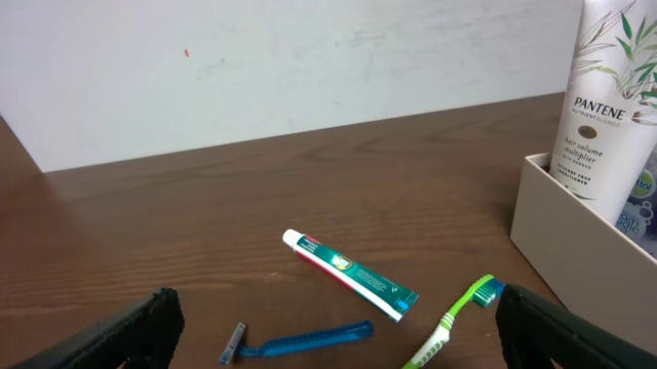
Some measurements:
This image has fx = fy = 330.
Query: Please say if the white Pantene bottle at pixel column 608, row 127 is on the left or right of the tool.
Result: right
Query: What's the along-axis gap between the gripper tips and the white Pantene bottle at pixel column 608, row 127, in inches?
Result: 5.3 in
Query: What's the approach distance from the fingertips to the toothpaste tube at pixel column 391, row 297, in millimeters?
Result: 136 mm
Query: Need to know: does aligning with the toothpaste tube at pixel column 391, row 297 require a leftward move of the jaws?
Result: no
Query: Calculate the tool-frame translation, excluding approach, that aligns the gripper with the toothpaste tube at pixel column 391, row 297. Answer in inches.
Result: right by 2.0 in / down by 5.2 in
